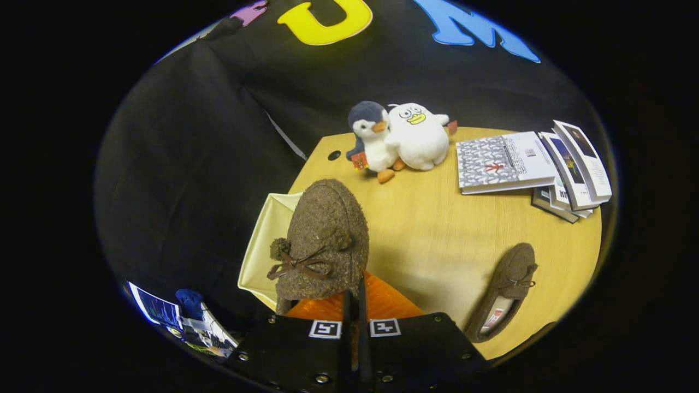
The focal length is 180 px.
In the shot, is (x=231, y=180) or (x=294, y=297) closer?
(x=294, y=297)

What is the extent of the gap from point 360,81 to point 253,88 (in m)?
0.59

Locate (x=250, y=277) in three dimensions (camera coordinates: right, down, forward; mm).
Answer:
(-228, 183, 309)

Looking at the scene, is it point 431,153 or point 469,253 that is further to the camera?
point 431,153

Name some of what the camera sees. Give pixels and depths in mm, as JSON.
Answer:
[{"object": "white duck", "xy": [418, 136], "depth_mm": 372}, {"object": "brown fuzzy shoe", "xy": [322, 234], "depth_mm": 126}, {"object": "open storage box", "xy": [265, 240], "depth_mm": 367}, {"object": "grey penguin", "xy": [371, 139], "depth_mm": 404}, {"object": "wooden table", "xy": [437, 229], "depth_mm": 364}]

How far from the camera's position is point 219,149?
65.3 centimetres

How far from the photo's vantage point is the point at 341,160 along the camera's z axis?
25.03 inches

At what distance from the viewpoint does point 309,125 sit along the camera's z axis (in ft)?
2.65

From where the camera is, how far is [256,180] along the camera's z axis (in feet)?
2.90

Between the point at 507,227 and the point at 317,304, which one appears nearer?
the point at 317,304

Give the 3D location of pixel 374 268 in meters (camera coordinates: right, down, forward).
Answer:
(0.043, 0.166, 0.375)

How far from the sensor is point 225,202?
745mm

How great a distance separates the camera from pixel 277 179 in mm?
998

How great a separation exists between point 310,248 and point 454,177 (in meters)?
0.42

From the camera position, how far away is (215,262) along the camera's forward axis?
0.69 meters

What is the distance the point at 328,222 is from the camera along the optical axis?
0.432ft

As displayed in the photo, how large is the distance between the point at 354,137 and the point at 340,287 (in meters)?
0.69

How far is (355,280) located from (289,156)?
1083 millimetres
